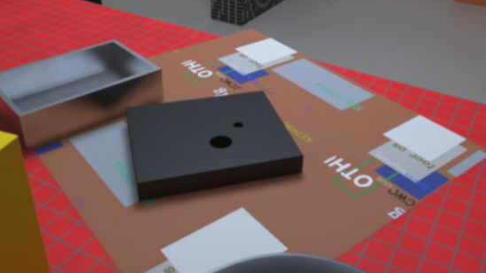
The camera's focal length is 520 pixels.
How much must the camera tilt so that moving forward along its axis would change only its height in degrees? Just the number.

56

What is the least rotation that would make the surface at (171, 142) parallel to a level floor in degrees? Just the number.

0

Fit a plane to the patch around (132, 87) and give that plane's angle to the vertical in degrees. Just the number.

0

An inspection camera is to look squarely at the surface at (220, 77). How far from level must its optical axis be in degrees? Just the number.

90

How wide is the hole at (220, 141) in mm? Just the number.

21

